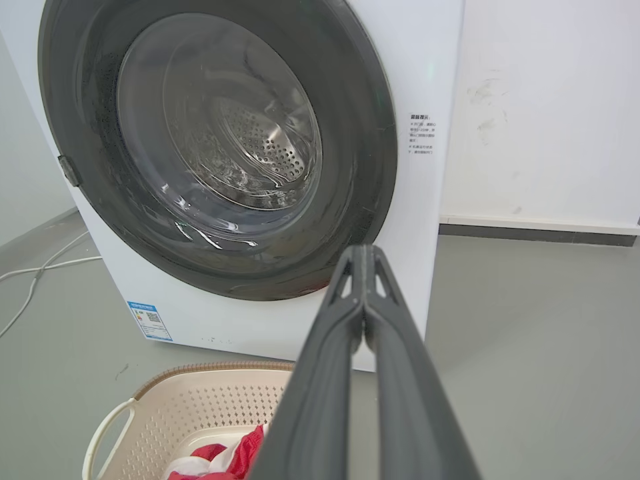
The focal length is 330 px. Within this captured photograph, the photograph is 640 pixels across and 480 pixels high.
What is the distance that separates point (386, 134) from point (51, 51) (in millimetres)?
428

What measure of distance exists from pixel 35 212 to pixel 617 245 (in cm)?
194.4

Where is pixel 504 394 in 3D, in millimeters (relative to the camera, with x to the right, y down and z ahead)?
(355, 300, 602)

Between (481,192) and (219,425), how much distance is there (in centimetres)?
90.2

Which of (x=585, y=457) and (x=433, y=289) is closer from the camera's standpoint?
(x=585, y=457)

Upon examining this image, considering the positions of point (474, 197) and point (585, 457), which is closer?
point (585, 457)

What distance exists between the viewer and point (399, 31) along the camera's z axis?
13.02 inches

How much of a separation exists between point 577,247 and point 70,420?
1.349 meters

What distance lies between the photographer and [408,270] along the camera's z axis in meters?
0.488

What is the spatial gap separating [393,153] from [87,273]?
110.0 cm

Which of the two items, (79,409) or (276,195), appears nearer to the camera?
(276,195)

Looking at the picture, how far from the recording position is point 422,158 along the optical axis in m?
0.393

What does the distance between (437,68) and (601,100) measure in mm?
756

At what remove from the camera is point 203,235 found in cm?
56.1

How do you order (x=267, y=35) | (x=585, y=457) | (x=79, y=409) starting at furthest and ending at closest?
(x=79, y=409) > (x=585, y=457) > (x=267, y=35)

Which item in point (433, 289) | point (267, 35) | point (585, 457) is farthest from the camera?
point (433, 289)

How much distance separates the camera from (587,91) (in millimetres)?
761

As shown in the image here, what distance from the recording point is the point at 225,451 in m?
0.505

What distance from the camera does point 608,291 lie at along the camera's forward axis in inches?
30.71

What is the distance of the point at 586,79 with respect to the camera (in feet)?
2.458

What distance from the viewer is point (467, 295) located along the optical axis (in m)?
0.834

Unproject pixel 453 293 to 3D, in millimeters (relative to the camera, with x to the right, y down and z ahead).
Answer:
(353, 143, 849)

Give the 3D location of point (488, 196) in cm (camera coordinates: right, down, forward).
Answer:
(51.8, -13.6, 97.2)
